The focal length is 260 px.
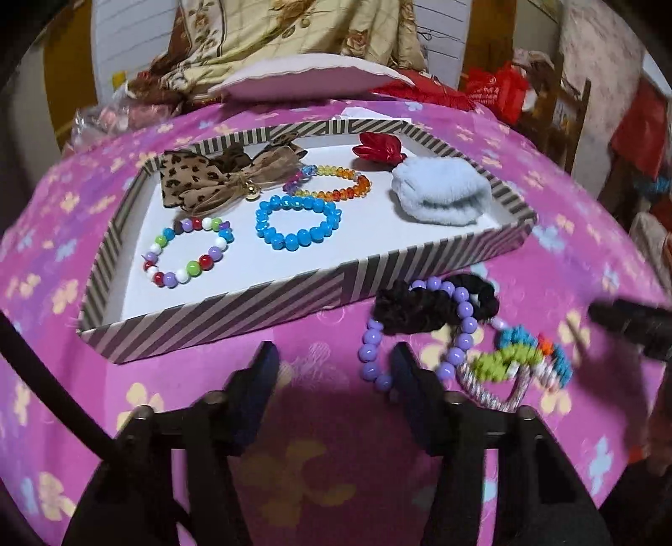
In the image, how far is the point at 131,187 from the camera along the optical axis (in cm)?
16.8

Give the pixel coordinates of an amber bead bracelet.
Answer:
(332, 185)

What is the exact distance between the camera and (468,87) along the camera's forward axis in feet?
3.003

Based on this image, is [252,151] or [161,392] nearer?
[161,392]

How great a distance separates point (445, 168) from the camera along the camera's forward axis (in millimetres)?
180

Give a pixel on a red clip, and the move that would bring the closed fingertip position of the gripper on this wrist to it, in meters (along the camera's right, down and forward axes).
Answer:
(378, 149), offset (0.045, -0.174, 0.115)

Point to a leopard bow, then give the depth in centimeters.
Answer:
(202,177), 17.7 centimeters

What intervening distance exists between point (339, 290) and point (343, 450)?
7.6cm

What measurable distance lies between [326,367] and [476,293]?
94 mm

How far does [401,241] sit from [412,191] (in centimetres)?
4.0

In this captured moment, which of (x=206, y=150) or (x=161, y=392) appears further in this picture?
(x=206, y=150)

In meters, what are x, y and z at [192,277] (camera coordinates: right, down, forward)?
(-0.093, -0.003, 0.150)

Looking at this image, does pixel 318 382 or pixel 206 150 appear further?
pixel 206 150

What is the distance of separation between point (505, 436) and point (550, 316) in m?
0.145

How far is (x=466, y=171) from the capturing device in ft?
0.590

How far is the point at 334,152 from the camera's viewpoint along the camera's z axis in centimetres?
27.3

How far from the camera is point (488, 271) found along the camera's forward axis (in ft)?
0.556

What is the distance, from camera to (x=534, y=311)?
0.483ft

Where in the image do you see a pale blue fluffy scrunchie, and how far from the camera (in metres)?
[441,198], 0.176 metres

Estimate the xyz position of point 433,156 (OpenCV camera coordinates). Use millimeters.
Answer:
(114, -148, 263)

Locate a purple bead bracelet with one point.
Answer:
[420, 332]

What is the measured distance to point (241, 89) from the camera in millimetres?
361

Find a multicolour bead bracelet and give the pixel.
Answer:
[187, 251]
